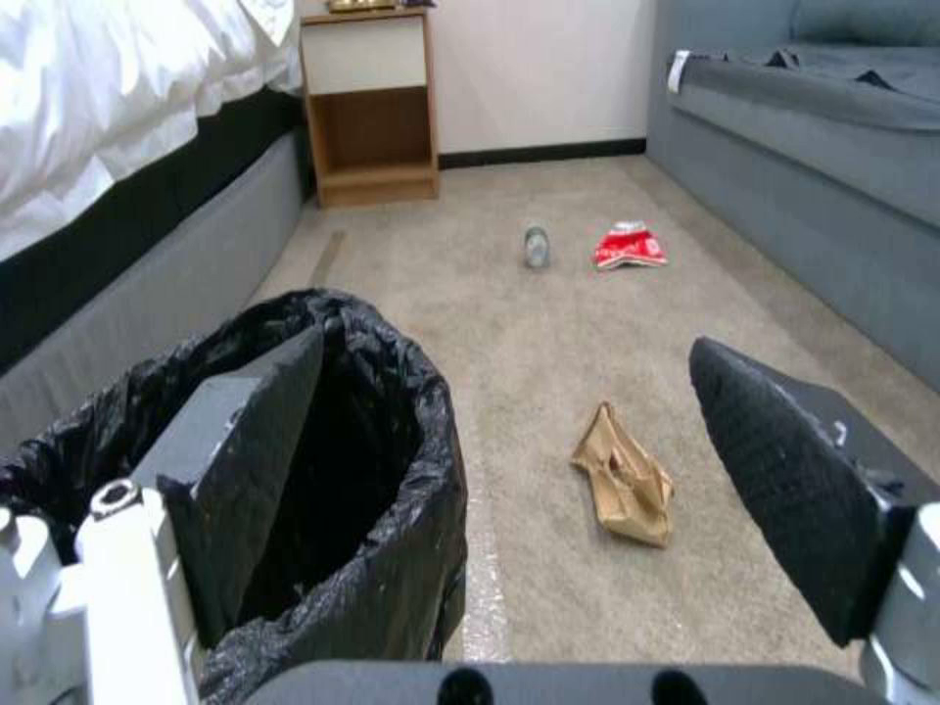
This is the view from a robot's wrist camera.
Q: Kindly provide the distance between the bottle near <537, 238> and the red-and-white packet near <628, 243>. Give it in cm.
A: 22.3 centimeters.
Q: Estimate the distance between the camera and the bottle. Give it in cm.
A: 115.7 centimeters.
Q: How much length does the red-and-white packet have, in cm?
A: 15.1 centimeters.
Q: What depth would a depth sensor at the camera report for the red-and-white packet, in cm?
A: 116.4 centimeters.
